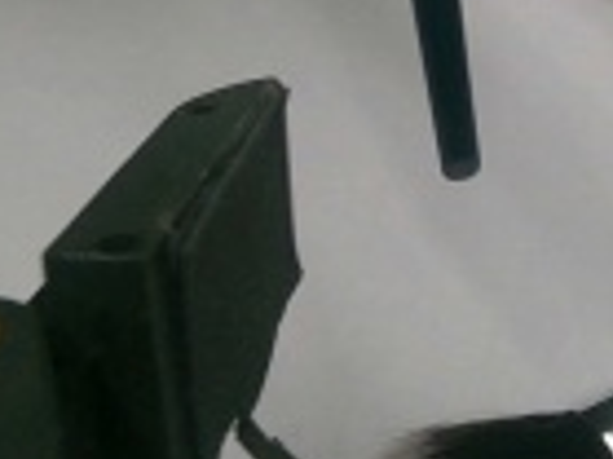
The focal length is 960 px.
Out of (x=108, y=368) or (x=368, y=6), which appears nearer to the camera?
(x=108, y=368)

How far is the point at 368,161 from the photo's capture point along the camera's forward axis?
18.4cm

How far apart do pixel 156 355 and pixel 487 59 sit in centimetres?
14.8

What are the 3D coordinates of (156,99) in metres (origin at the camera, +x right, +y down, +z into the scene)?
(-0.028, -0.026, 0.194)

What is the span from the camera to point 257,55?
8.02 inches

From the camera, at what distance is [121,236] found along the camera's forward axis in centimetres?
7.4

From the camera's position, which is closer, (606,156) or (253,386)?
(253,386)

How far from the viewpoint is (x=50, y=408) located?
0.213ft

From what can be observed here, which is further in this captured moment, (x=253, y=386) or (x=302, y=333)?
(x=302, y=333)

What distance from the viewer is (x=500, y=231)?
0.173m

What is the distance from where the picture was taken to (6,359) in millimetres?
69

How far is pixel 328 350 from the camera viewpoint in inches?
6.21

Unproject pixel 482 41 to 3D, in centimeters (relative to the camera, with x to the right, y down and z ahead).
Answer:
(3.9, -4.2, 20.9)

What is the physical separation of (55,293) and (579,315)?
10.9 cm

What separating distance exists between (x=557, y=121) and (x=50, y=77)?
0.101 m

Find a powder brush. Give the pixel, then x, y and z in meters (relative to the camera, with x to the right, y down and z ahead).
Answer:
(601, 447), at (0.041, 0.031, 0.132)

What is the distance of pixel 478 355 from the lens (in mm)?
157
